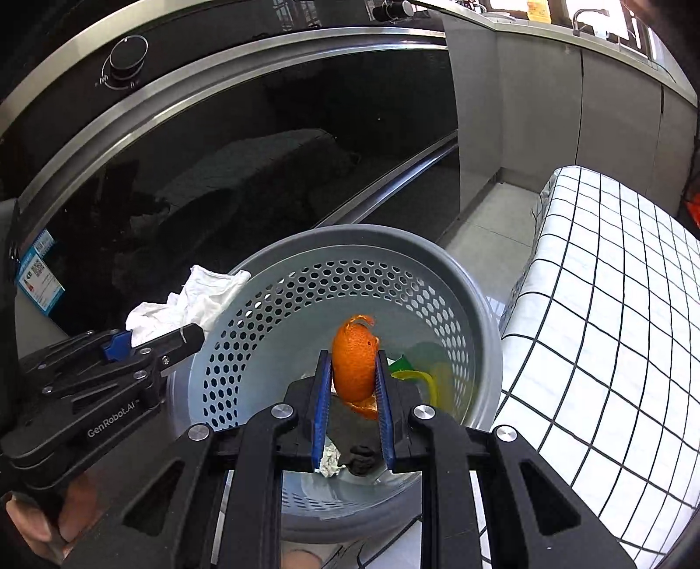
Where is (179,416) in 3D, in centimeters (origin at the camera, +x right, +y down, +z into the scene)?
(-13.5, 9.2, 16.6)

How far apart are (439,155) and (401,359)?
52.5 centimetres

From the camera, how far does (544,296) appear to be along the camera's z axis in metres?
0.182

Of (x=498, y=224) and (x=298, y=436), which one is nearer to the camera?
(x=298, y=436)

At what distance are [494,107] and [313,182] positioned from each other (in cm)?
88.6

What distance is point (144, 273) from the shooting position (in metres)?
0.243

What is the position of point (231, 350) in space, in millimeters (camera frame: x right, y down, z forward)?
(-129, 55, 267)

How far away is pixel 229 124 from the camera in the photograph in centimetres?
23.7

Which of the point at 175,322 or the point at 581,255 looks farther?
the point at 581,255

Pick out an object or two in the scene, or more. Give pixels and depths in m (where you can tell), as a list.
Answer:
- orange peel (354,363): 0.110 m
- control knob (127,57)

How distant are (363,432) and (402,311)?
16.1cm

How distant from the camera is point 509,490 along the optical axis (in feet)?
0.146

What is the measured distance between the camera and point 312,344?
0.351 meters

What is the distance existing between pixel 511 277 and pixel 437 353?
0.619 meters

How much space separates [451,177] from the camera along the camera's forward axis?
0.671m

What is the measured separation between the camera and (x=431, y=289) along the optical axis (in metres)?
0.231

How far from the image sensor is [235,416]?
0.796ft

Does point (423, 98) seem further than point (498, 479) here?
Yes
